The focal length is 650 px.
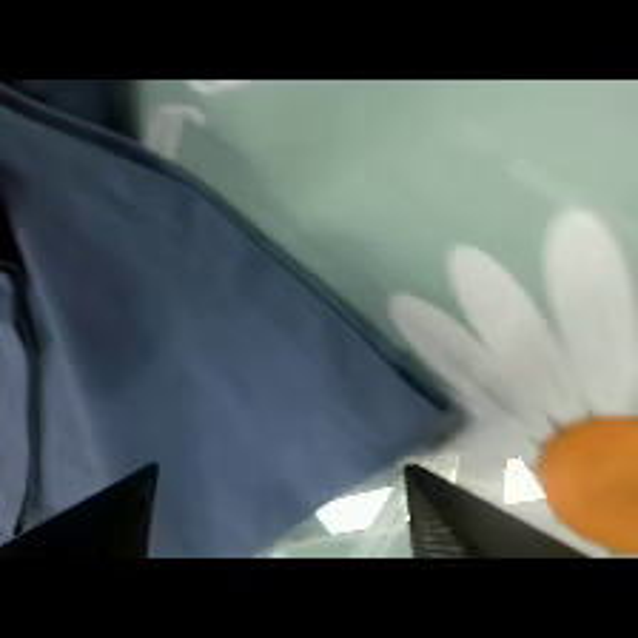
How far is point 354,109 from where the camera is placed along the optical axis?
0.451ft

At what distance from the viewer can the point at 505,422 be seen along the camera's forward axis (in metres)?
0.165

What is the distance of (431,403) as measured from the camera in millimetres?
174

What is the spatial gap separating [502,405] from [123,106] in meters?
0.123

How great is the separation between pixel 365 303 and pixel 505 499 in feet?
0.222

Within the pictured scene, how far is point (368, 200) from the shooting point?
14.6 centimetres

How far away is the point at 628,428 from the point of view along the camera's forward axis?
14.8 cm

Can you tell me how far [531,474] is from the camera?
0.170 m

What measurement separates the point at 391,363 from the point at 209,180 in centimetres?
6.8

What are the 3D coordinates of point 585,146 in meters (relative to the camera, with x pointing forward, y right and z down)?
(0.120, 0.057, -0.038)

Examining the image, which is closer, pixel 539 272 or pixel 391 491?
pixel 539 272

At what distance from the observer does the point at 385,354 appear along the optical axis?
173 millimetres

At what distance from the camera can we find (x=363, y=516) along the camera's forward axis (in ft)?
0.705

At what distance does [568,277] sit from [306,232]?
0.201 ft

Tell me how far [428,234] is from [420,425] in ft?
0.194

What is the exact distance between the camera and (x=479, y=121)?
4.98 inches

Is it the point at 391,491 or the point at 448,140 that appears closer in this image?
the point at 448,140

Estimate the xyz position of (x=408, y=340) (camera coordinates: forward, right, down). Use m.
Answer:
(0.165, 0.033, -0.004)

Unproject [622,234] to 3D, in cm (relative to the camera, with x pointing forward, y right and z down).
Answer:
(12.6, 6.6, -2.3)

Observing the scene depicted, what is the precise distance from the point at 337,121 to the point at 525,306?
58mm

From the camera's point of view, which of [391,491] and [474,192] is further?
[391,491]
